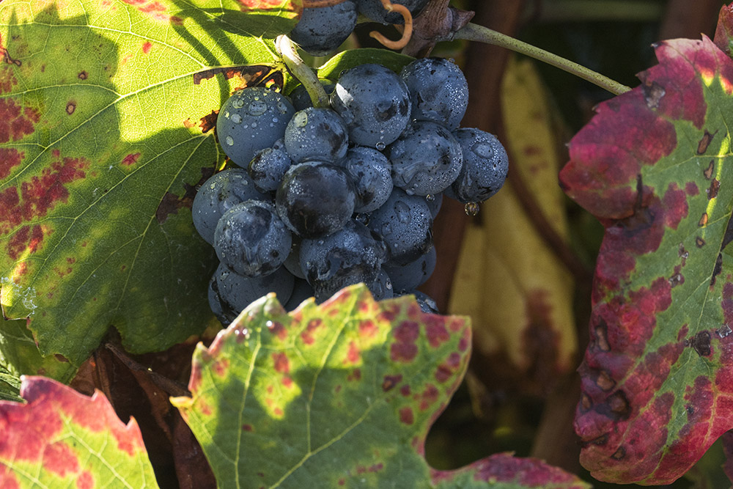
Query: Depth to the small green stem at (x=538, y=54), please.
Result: Close to 9.1 in.
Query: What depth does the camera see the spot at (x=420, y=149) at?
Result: The camera is 8.4 in from the spot at (x=420, y=149).
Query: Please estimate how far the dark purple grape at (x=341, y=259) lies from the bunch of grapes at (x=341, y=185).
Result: Approximately 0.6 in.
